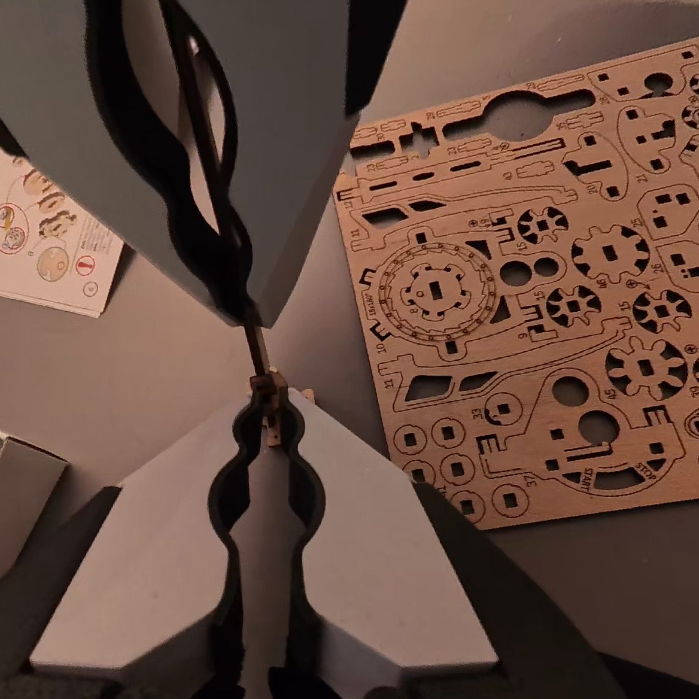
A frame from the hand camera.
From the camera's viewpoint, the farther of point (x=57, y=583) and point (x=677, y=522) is point (x=677, y=522).
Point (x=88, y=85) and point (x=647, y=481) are 16.8 centimetres apart.
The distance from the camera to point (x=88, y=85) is 8.0 centimetres.
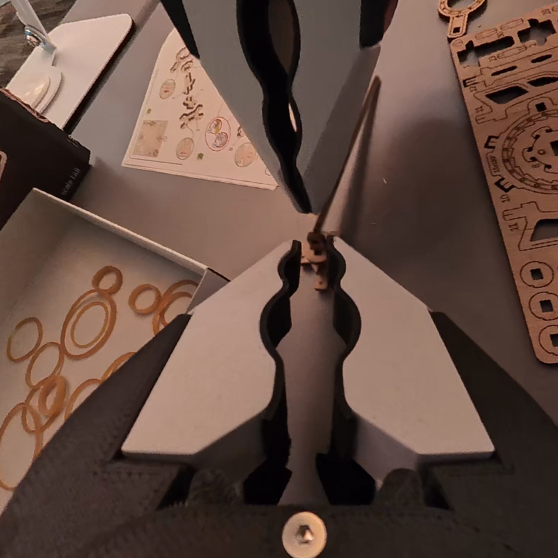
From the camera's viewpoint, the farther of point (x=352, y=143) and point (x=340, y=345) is point (x=352, y=143).
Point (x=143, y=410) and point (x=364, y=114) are 18.0 centimetres apart.
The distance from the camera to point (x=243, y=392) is 7.6 centimetres.
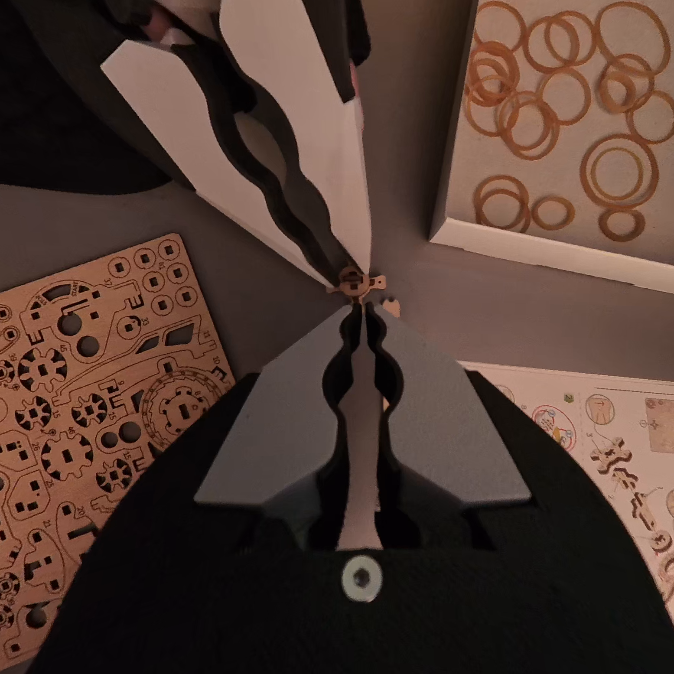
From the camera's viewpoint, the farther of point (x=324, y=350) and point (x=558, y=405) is point (x=558, y=405).
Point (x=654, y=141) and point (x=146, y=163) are 25.4 centimetres apart.
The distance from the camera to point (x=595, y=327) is 17.0 centimetres.
